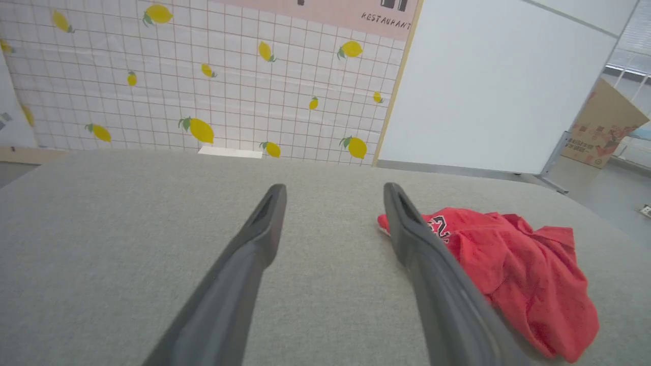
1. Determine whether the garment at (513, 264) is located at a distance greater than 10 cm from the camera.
Yes.
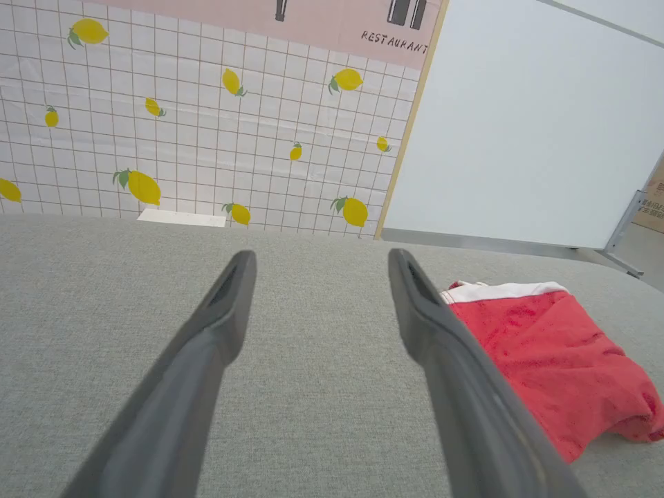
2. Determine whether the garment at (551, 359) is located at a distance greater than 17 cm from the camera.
Yes.
